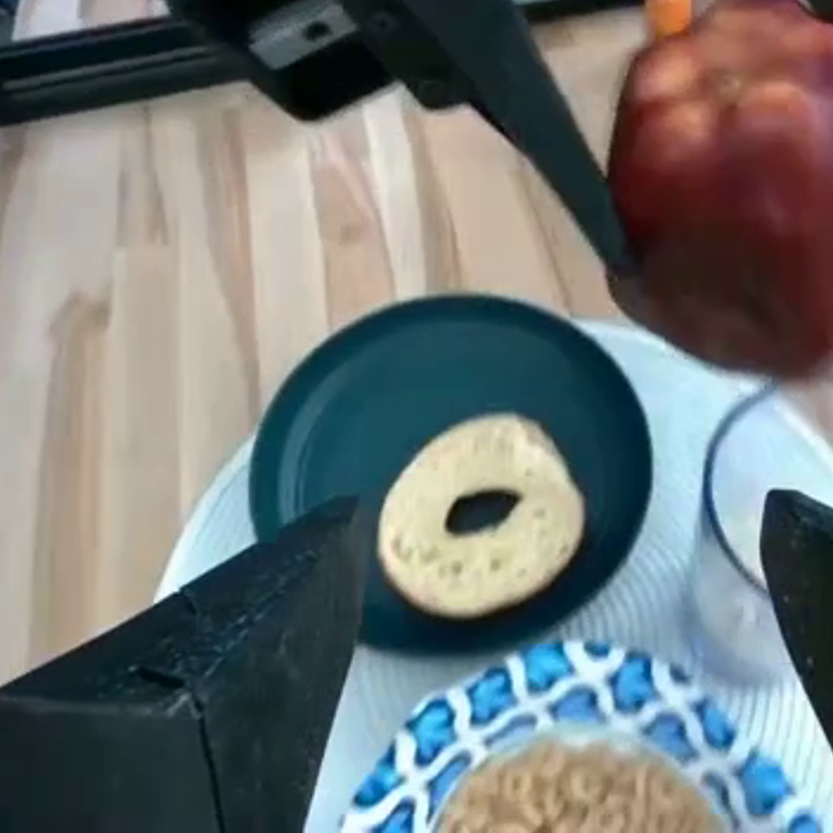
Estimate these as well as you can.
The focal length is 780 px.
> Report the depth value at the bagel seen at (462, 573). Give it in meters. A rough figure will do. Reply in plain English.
Measured from the camera, the bagel seen at (462, 573) is 0.35 m away.
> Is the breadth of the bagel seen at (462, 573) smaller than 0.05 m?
No
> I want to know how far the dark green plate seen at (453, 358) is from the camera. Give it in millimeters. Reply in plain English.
The dark green plate seen at (453, 358) has a depth from the camera of 424 mm.
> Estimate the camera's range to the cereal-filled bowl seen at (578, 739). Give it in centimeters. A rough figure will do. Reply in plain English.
From where the picture was taken, the cereal-filled bowl seen at (578, 739) is about 33 cm away.
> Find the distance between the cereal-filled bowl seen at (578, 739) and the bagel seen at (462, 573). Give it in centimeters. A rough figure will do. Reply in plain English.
The real-world distance between the cereal-filled bowl seen at (578, 739) and the bagel seen at (462, 573) is approximately 9 cm.
